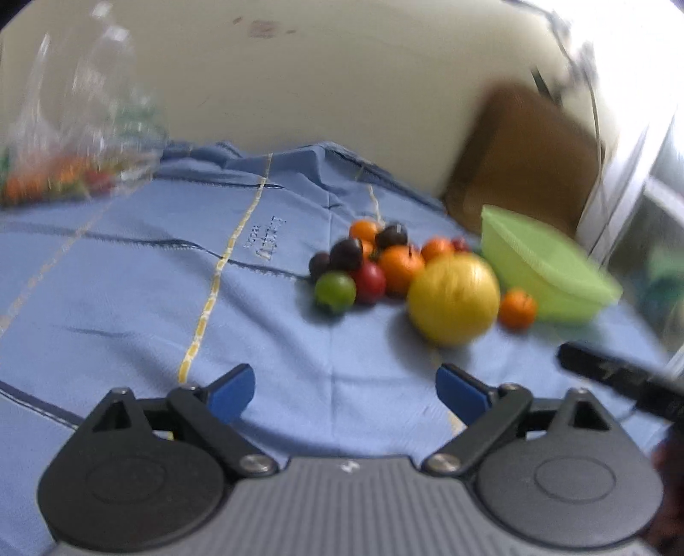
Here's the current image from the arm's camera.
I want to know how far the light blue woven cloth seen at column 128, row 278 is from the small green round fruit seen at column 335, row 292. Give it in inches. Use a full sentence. The Euclidean distance from the light blue woven cloth seen at column 128, row 278 to the small green round fruit seen at column 335, row 292 measures 5.9 inches.
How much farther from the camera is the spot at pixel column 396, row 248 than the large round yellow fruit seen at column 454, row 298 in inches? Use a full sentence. From the viewpoint, the spot at pixel column 396, row 248 is farther than the large round yellow fruit seen at column 454, row 298 by approximately 2.6 inches.
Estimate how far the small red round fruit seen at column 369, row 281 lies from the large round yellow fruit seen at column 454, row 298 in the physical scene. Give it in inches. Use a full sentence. The estimated distance from the small red round fruit seen at column 369, row 281 to the large round yellow fruit seen at column 454, row 298 is 2.5 inches.
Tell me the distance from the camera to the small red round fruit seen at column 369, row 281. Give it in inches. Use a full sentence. The small red round fruit seen at column 369, row 281 sits 8.9 inches from the camera.
